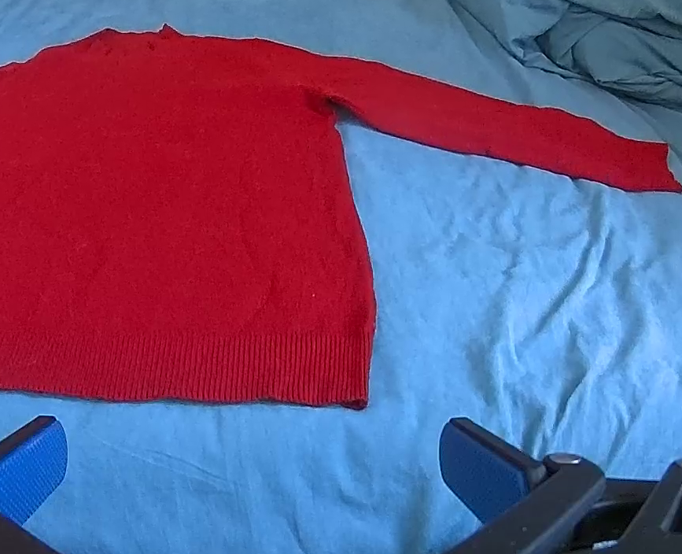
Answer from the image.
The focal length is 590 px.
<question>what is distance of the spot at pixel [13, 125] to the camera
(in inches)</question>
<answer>About 20.8 inches.</answer>
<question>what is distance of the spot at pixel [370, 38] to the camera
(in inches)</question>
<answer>About 28.8 inches.</answer>
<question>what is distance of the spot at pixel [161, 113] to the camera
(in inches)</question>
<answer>About 21.7 inches.</answer>
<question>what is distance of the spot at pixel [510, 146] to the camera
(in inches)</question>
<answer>About 22.3 inches.</answer>
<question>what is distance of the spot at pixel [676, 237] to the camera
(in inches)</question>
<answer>About 19.7 inches.</answer>
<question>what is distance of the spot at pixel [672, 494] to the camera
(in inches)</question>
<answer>About 3.0 inches.</answer>
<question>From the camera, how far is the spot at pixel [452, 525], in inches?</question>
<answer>About 11.7 inches.</answer>
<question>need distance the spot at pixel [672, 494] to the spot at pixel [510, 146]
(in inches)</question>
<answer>About 20.9 inches.</answer>
